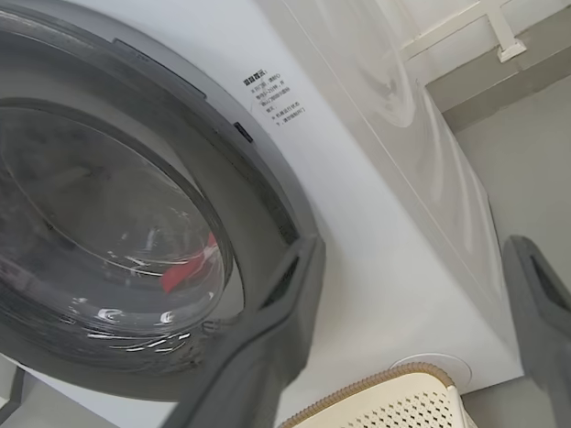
### Say which is nearer to the lens: the surface at (218, 108) or the surface at (363, 75).
Closer: the surface at (218, 108)

### how far apart the surface at (550, 37) and the surface at (363, 75)
Straight line: 95.4cm.

### What's the z-distance of the surface at (540, 54) from the camera?
Looks like 109.5cm.

